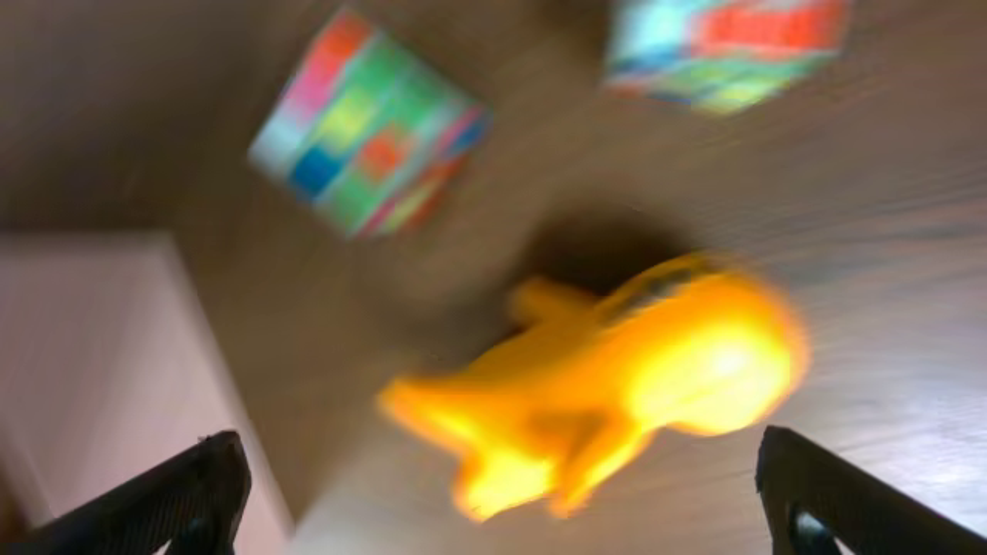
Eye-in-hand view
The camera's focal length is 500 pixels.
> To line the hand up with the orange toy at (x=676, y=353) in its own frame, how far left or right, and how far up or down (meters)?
The gripper should go 0.064 m right and 0.024 m down.
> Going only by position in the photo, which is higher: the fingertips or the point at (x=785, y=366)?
In the photo, the point at (x=785, y=366) appears higher than the fingertips.
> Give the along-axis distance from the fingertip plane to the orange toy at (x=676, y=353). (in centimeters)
That'd be 7.3 cm.
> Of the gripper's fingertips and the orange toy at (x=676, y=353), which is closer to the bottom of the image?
The gripper's fingertips are nearer the bottom of the image than the orange toy at (x=676, y=353).
